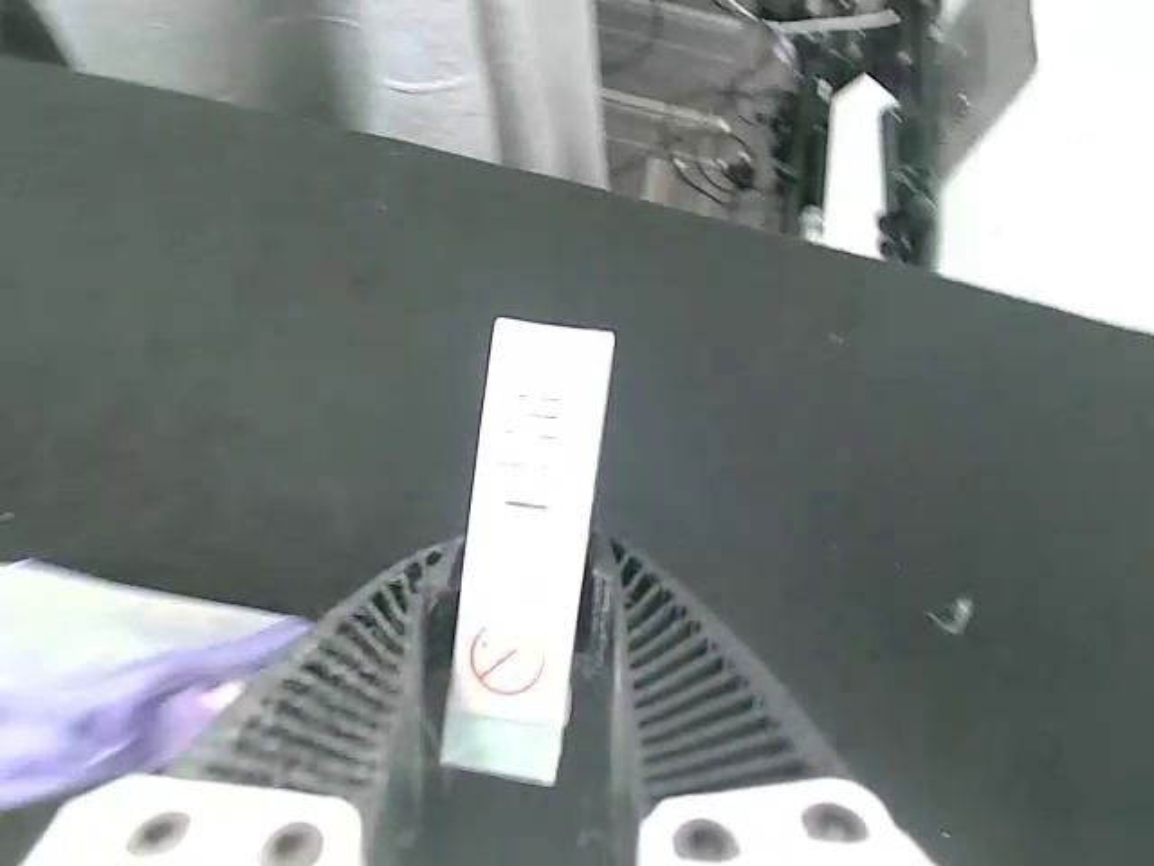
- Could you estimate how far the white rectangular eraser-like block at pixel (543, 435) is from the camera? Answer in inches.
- around 4.8 inches
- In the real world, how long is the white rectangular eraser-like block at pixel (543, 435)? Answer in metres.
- around 0.066 metres
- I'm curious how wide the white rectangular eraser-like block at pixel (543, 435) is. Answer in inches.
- around 0.7 inches
